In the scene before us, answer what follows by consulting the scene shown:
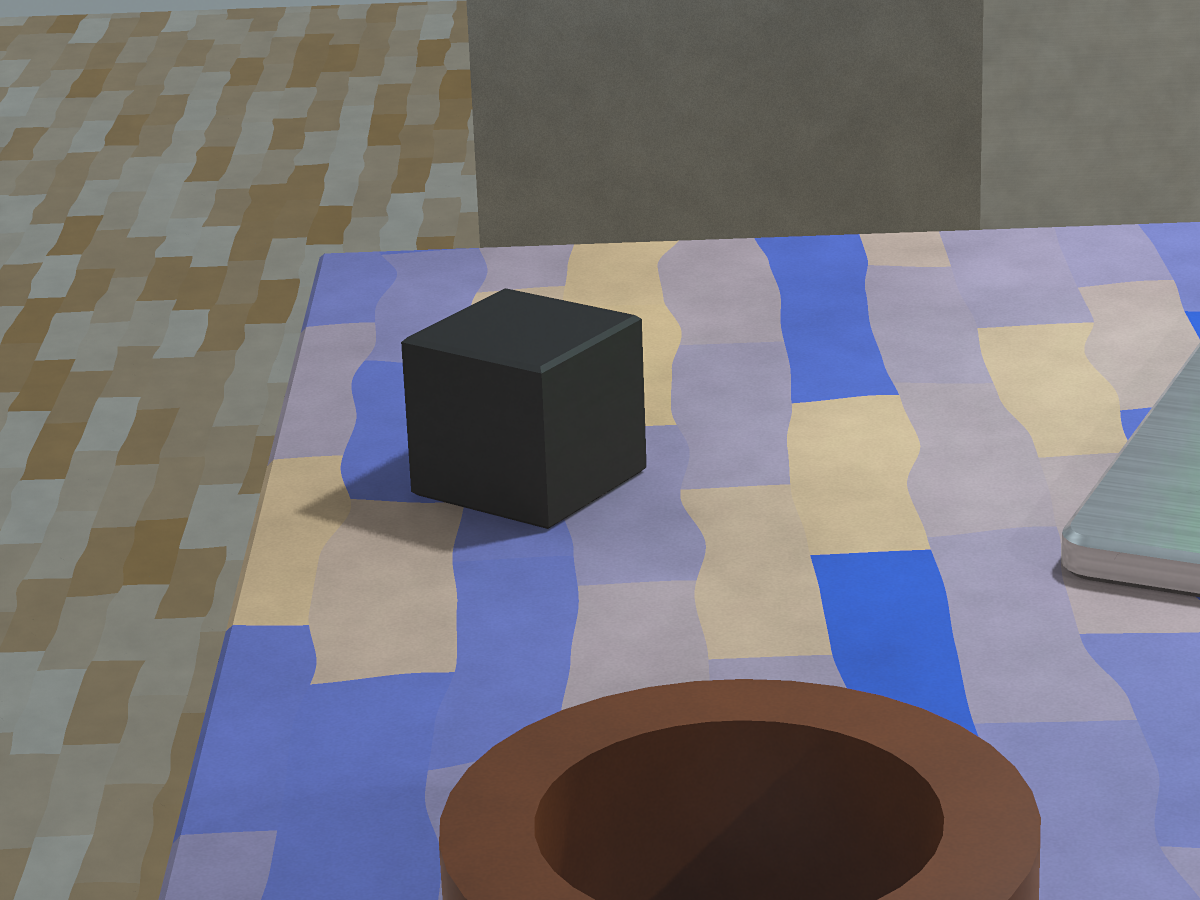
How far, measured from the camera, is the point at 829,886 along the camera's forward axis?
58.9 cm

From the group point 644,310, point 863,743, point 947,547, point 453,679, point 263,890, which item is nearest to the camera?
point 863,743

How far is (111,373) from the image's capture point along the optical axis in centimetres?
349.0

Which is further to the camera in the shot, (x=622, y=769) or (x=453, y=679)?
(x=453, y=679)

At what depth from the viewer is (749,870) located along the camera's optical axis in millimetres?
594

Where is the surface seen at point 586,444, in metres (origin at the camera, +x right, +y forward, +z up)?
(-0.004, 0.789, 0.001)

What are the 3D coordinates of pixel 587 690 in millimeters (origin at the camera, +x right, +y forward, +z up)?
(-3, 698, -57)

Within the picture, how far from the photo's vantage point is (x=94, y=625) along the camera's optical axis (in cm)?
286.3

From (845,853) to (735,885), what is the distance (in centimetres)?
2.5

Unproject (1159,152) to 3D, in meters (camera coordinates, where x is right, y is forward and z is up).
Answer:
(0.703, 3.697, 0.374)

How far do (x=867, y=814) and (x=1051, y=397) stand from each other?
0.30m

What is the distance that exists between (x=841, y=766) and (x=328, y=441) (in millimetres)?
303

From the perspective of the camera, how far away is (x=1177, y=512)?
75.0 centimetres

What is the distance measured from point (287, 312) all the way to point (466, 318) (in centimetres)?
288.6

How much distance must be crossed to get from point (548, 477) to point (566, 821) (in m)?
0.22

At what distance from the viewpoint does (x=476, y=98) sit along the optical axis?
104.54 inches

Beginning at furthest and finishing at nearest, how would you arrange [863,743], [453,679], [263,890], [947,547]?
[947,547] > [453,679] > [263,890] > [863,743]

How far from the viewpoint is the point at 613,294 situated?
951 mm

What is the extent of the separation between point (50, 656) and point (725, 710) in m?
2.29

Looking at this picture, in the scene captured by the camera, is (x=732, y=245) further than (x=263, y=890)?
Yes

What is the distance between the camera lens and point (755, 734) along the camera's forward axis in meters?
0.58

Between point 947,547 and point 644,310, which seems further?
point 644,310

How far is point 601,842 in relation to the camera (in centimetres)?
57.9
